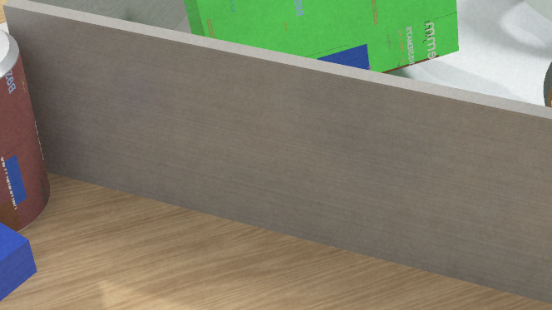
Comparing how far the surface at (110,230) and the surface at (548,26) are from the camera, the nearer is the surface at (110,230).
The z-distance from the camera to the surface at (346,261) is 16.8 inches.
The z-distance from the camera to the box seen at (329,4) is 18.7 inches.
From where the picture was taken, the surface at (515,225) is about 15.1 inches away.
